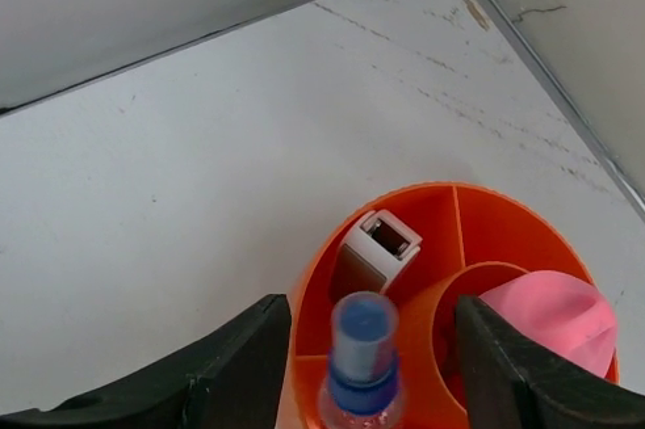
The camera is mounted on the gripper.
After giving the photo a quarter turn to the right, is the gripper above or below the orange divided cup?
Above.

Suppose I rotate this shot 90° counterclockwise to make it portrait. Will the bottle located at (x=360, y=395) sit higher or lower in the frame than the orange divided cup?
Lower.

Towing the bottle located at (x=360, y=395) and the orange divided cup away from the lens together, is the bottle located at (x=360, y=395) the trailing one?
Yes.

